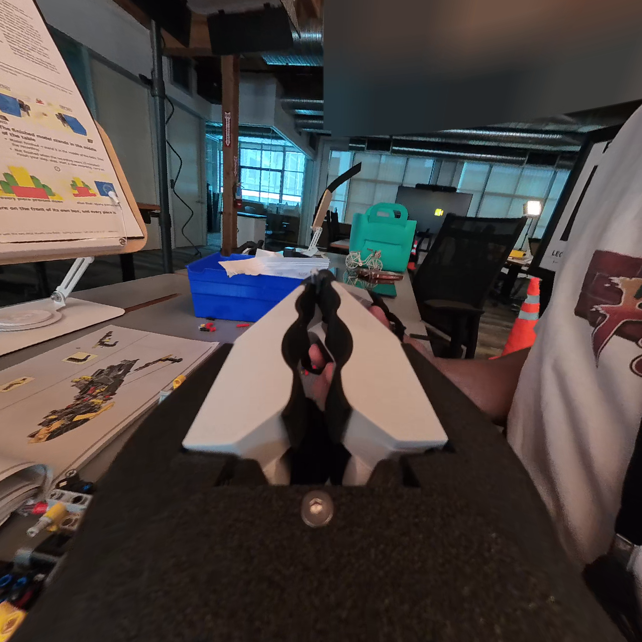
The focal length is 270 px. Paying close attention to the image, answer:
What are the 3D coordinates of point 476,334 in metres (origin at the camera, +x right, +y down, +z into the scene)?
(0.656, 0.056, 1.138)

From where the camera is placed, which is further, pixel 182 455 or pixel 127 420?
pixel 127 420

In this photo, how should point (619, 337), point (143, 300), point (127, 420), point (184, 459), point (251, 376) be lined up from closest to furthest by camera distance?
point (184, 459) < point (251, 376) < point (619, 337) < point (127, 420) < point (143, 300)

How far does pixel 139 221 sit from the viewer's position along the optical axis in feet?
1.649

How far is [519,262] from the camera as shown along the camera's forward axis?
12.706 feet

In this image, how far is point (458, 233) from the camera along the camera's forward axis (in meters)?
1.314

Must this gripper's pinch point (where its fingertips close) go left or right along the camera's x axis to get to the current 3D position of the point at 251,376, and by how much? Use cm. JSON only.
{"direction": "left", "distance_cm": 2.1}

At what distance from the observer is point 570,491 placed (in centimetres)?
19.2

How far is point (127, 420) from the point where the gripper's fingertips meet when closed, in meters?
0.251

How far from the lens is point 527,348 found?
1.173ft

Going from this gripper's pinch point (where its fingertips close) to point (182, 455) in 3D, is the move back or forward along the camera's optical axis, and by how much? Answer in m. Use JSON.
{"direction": "back", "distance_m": 0.091}

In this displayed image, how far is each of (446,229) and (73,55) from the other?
15.362ft

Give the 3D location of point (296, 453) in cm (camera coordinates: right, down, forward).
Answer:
(-1.9, 10.3, 20.9)

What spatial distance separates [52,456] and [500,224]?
4.645 feet

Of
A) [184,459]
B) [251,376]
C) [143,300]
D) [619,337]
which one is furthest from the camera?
[143,300]

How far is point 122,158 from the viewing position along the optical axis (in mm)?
3813

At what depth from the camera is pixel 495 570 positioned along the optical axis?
1.68 inches

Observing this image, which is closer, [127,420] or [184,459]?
[184,459]

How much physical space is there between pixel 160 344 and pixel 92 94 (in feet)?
15.837

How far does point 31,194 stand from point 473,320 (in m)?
1.256

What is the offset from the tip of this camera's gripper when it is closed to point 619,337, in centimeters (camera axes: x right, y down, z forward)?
(21.4, 2.7, 4.1)

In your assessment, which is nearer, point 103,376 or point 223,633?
point 223,633

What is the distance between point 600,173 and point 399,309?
1.720ft

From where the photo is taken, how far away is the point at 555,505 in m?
0.204

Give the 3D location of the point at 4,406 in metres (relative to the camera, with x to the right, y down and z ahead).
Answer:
(-0.309, 0.084, 0.263)

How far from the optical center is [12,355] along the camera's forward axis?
13.66 inches

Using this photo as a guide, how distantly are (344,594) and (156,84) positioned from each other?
0.951 m
